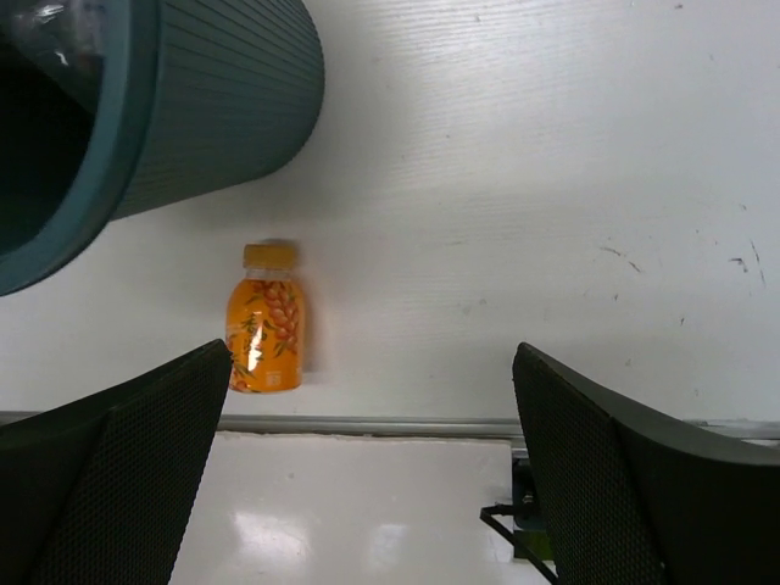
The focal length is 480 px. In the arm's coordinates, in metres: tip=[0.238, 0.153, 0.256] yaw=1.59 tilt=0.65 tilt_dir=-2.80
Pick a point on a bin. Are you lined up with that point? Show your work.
Bin: at (219, 110)
Where the gripper would land if lowered straight down: (456, 238)
Gap right in the picture ~ -0.087 m
Gap up in the picture ~ 0.080 m
Picture right, in the arm's axes = (cos(yaw), sin(yaw)) = (cos(1.59), sin(1.59)) = (-0.019, 1.000)
Picture up, in the arm's axes = (-sin(yaw), cos(yaw)) = (-1.000, -0.019)
Move = gap right * picture right + gap up * picture up = -0.087 * (-0.019, 1.000) + 0.080 * (-1.000, -0.019) = (-0.078, -0.089) m
Target = tip + move = (0.238, 0.153) + (-0.078, -0.089) = (0.160, 0.064) m
Distance to move = sqrt((-0.078)**2 + (-0.089)**2) = 0.118 m
Lined up (within 0.02 m)? 0.118 >= 0.02, so no
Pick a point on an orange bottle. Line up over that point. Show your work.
Orange bottle: at (266, 318)
Where the gripper would land if lowered straight down: (456, 238)
Gap right in the picture ~ -0.138 m
Gap up in the picture ~ -0.059 m
Picture right, in the arm's axes = (cos(yaw), sin(yaw)) = (cos(1.59), sin(1.59)) = (-0.019, 1.000)
Picture up, in the arm's axes = (-sin(yaw), cos(yaw)) = (-1.000, -0.019)
Move = gap right * picture right + gap up * picture up = -0.138 * (-0.019, 1.000) + (-0.059) * (-1.000, -0.019) = (0.062, -0.137) m
Target = tip + move = (0.238, 0.153) + (0.062, -0.137) = (0.300, 0.016) m
Distance to move = sqrt(0.062**2 + (-0.137)**2) = 0.150 m
Already lined up (within 0.02 m)? 0.150 >= 0.02, so no
